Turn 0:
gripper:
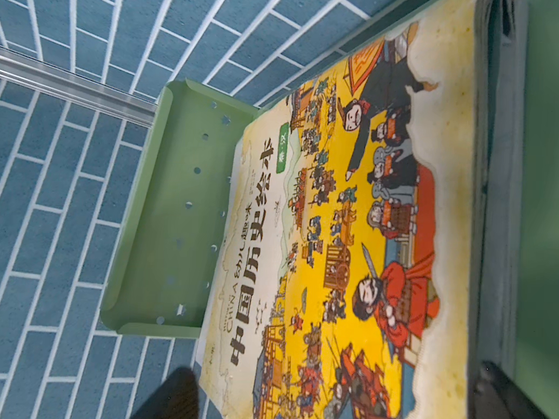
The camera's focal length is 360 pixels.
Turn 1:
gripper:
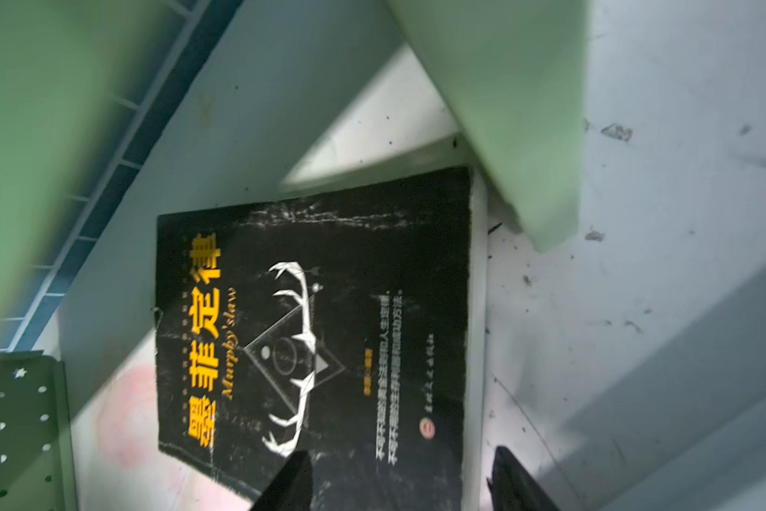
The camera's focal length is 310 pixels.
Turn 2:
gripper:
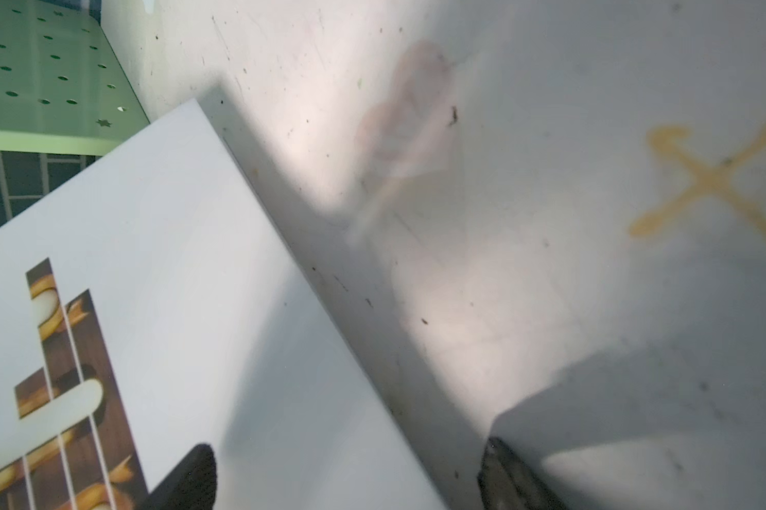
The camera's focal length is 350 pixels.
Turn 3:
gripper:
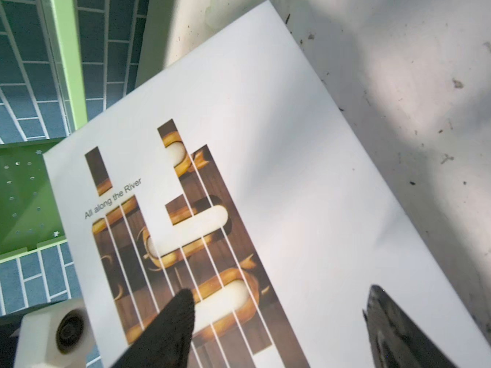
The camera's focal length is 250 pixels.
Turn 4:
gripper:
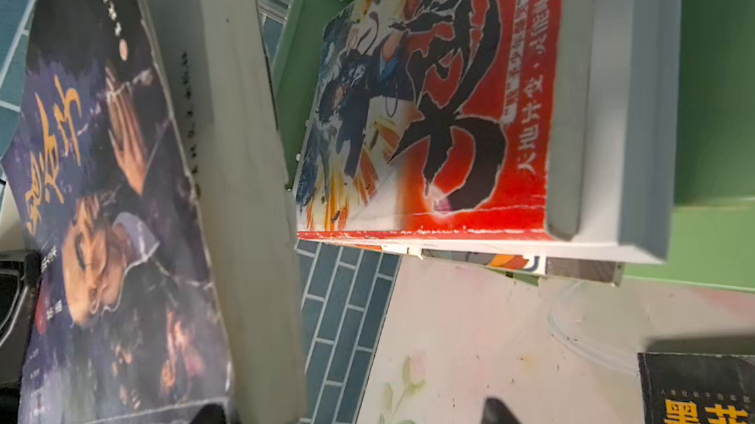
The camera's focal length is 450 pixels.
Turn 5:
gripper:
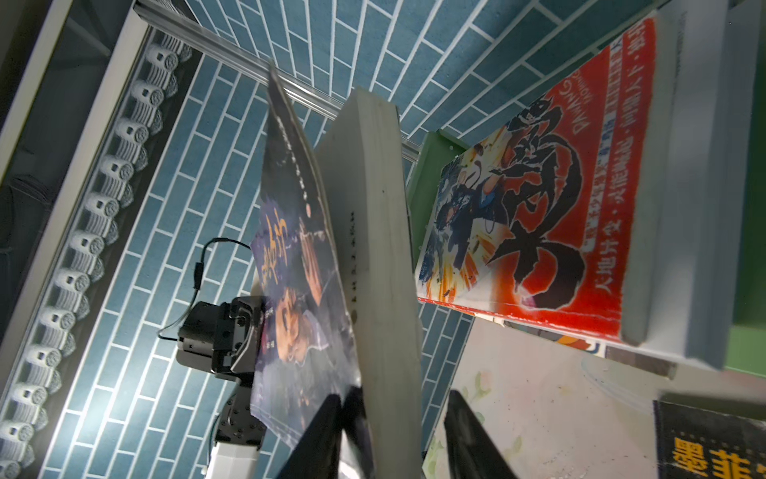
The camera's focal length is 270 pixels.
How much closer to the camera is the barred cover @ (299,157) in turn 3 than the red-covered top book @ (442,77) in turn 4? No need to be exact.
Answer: 2 in
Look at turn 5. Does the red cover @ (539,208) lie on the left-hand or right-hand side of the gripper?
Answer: Right
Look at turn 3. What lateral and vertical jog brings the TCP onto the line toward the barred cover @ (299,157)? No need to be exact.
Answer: Right by 1 in and up by 1 in
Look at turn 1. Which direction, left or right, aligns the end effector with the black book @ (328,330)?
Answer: Left
